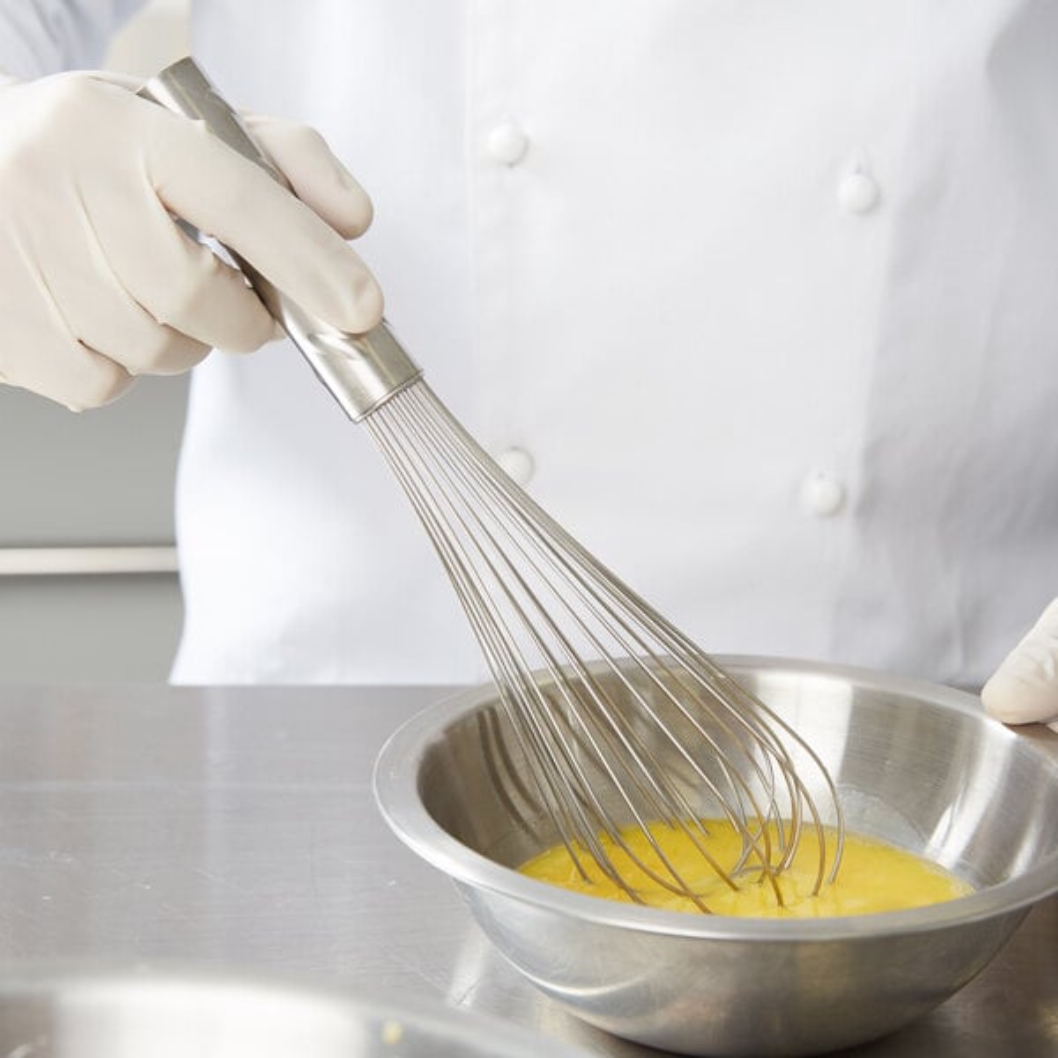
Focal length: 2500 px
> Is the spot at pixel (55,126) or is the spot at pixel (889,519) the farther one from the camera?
The spot at pixel (889,519)
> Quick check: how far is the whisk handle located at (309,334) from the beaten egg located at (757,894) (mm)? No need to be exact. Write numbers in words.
One hundred ninety-two millimetres
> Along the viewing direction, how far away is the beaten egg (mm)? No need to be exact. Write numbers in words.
Six hundred sixty-one millimetres
